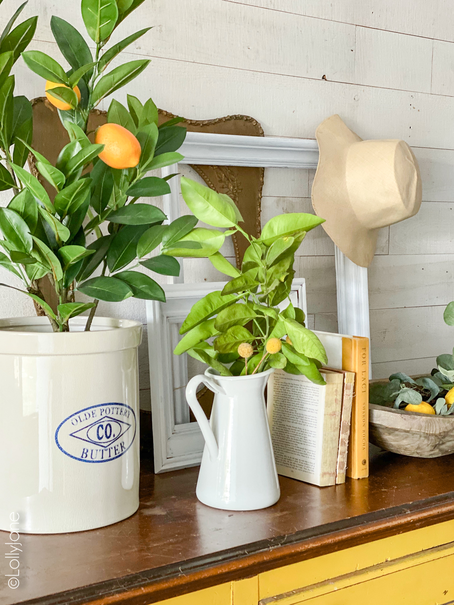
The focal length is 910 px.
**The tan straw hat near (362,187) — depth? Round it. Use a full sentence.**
From the viewpoint of this photo, the tan straw hat near (362,187) is 1.9 metres away.

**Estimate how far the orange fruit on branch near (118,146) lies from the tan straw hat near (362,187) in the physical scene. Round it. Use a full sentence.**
The estimated distance from the orange fruit on branch near (118,146) to the tan straw hat near (362,187) is 0.7 metres.

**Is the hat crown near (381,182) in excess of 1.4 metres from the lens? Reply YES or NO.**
YES.

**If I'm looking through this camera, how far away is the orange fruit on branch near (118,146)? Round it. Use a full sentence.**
The picture puts the orange fruit on branch near (118,146) at a depth of 1.3 metres.

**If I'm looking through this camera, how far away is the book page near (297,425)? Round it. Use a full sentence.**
Relative to the camera, the book page near (297,425) sits at a depth of 1.6 metres.

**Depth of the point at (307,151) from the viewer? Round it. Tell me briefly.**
The point at (307,151) is at a depth of 1.9 metres.

